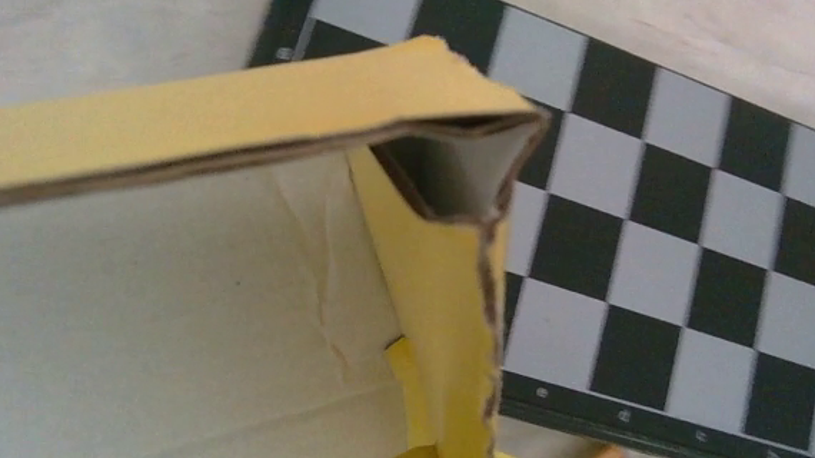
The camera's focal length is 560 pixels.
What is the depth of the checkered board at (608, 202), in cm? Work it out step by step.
True span ~ 17.8 cm
Edges: (522, 417), (663, 68)
Span in pixels = sqrt((663 - 522)**2 + (417 - 68)**2) = 376 px
Distance = focal length * true span / span in pixels = 560 * 17.8 / 376 = 26.5 cm
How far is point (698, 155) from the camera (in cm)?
26.9
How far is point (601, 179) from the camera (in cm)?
25.6
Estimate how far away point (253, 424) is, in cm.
23.9
